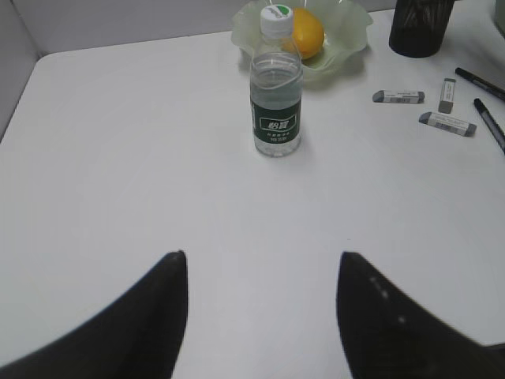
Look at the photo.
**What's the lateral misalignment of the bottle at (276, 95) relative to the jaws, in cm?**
2.1 right

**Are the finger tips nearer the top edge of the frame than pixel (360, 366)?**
yes

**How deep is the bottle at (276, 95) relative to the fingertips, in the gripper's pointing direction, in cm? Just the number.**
31.7

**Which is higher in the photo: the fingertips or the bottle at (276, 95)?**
the bottle at (276, 95)

